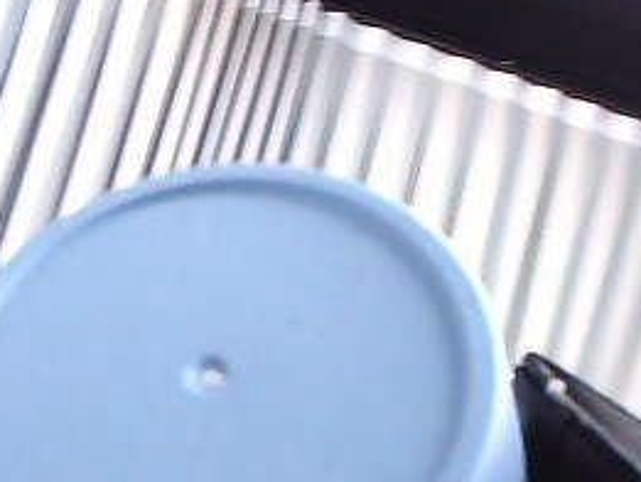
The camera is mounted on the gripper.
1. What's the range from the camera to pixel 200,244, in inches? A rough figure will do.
4 inches
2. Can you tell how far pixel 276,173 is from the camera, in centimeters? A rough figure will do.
12 centimeters
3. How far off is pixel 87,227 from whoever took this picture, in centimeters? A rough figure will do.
12 centimeters
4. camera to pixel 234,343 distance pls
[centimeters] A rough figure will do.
10 centimeters
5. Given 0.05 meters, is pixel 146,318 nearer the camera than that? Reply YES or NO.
NO
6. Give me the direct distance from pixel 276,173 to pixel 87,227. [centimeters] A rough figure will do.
2 centimeters
